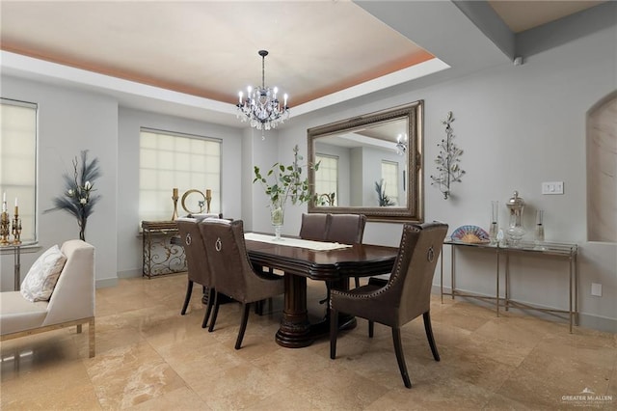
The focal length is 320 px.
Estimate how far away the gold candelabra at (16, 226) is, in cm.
314.6
